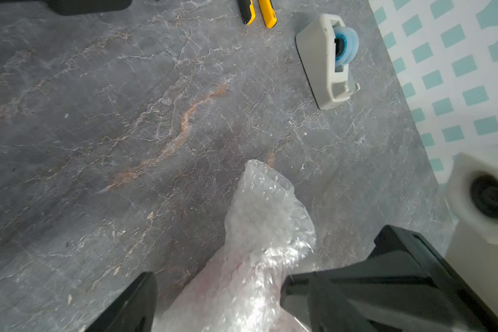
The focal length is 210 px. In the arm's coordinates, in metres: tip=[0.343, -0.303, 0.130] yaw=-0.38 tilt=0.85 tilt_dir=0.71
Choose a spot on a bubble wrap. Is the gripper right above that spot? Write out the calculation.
Bubble wrap: pixel (226, 322)
Where the gripper would land: (171, 259)
Error right in the picture ≈ 0.014 m
Error up in the picture ≈ -0.024 m
Picture right, in the arm's axes = (cos(yaw), sin(yaw)) = (cos(-0.38), sin(-0.38)) = (0.929, -0.371)
Picture up, in the arm's axes = (-sin(yaw), cos(yaw)) = (0.371, 0.929)
Move = error right × picture right + error up × picture up = 0.014 × (0.929, -0.371) + (-0.024) × (0.371, 0.929) = (0.004, -0.027) m
New position = tip + move = (0.343, -0.303) + (0.004, -0.027) = (0.347, -0.330) m
Length of the move = √(0.004² + (-0.027)²) = 0.027 m
Lined up (within 0.02 m)? 0.027 ≥ 0.02, so no
